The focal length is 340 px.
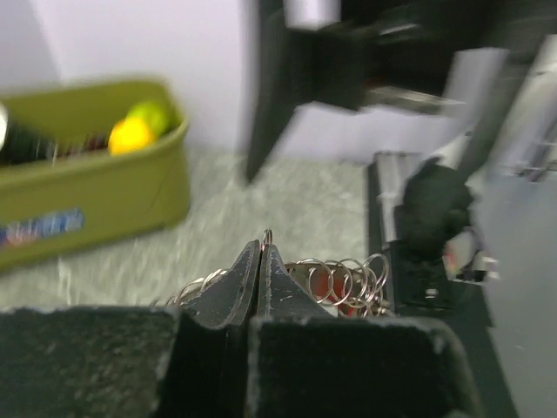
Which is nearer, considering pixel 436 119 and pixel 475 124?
pixel 475 124

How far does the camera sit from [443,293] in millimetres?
455

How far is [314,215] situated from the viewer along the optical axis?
58.7cm

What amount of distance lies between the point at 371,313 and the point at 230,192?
33.0cm

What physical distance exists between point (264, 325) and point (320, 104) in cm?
20.0

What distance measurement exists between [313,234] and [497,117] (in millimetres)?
430

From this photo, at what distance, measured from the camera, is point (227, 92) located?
71.2 centimetres

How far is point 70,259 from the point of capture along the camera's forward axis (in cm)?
50.4

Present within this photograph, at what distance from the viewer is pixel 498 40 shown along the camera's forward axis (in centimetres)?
12.8

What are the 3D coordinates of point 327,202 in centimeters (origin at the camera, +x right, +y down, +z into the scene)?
(9.0, -1.6, 61.4)

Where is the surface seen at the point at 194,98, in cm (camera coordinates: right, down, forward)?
(-17.9, -24.2, 73.3)

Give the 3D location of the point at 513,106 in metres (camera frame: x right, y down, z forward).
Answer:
(0.089, -0.039, 0.127)

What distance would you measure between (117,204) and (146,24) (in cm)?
39.5

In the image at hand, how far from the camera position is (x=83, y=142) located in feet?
2.067

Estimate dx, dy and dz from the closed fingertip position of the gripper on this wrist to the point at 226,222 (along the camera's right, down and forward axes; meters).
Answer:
(-0.079, 0.001, 0.421)

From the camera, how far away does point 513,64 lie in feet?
0.410

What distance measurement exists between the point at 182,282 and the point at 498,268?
1.510ft

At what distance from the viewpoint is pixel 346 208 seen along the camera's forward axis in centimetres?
60.3

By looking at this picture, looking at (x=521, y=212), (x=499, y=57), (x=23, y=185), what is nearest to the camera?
(x=499, y=57)

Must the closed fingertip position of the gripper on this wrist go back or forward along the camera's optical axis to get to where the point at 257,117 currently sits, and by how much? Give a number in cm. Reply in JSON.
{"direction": "forward", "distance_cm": 2.1}

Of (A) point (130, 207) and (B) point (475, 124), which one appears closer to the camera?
(B) point (475, 124)

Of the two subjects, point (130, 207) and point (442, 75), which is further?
point (130, 207)

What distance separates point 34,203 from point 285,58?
39.5 centimetres

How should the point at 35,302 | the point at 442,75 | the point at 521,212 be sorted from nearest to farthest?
the point at 442,75
the point at 35,302
the point at 521,212

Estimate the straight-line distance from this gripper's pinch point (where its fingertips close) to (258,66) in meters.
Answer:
0.091

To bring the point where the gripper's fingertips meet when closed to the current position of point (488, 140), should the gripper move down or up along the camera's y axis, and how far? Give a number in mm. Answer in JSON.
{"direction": "up", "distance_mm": 45}

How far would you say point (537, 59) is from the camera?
0.399 ft
